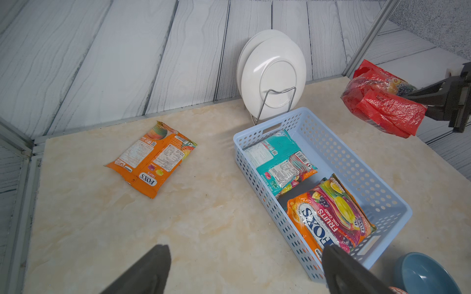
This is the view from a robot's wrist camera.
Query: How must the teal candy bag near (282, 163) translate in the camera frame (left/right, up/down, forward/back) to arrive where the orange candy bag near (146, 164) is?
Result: 12.7 inches to the left, 0.0 inches down, 0.8 inches back
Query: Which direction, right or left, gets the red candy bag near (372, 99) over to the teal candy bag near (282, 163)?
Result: left
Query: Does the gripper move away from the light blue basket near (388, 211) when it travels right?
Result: no
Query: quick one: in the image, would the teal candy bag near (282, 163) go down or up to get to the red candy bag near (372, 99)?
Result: up
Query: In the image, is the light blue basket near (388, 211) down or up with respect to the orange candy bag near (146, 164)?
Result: down
